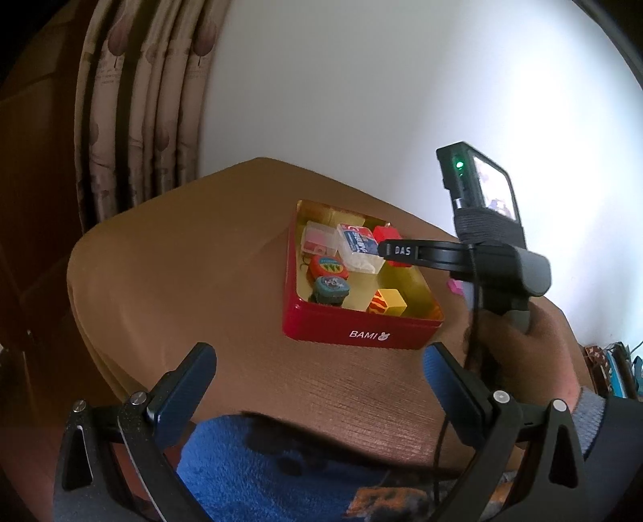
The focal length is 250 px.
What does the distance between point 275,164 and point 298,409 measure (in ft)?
2.188

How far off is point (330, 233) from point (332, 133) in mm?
404

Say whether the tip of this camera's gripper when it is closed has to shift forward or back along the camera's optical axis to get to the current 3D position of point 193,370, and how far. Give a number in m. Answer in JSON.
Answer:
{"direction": "back", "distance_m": 0.050}

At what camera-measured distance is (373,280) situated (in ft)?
1.256

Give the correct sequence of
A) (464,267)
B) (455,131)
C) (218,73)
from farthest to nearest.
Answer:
(218,73) > (455,131) > (464,267)

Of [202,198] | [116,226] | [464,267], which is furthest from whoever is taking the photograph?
[202,198]

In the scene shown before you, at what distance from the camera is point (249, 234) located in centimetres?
39.0

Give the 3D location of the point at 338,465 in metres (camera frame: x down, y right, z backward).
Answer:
(0.171, 0.016, -0.172)

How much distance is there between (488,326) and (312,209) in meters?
0.336

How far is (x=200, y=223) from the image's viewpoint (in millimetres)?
375

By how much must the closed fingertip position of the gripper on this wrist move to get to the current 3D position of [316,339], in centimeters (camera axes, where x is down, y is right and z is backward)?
(3.6, -0.4, -12.9)

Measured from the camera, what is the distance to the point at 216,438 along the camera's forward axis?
15.9 cm

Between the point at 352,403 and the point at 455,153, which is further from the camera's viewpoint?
the point at 352,403

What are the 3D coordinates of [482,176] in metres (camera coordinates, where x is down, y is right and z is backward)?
(-0.073, 0.122, -0.147)

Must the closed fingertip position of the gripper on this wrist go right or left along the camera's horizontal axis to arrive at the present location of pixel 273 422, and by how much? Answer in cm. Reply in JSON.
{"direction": "left", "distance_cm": 4.1}

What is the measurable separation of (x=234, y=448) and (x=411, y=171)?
69.8 centimetres

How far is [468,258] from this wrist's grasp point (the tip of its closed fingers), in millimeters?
107

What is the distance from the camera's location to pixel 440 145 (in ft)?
1.784

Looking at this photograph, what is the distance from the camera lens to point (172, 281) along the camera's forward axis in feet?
0.895

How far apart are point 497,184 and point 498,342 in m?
0.126

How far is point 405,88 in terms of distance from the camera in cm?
49.3

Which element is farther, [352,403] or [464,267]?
[352,403]

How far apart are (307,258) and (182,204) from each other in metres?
0.268

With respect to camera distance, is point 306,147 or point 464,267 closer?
point 464,267

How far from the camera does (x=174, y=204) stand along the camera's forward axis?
0.396 metres

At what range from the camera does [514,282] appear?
0.366ft

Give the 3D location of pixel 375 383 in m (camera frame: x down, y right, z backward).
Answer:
(0.122, 0.062, -0.251)
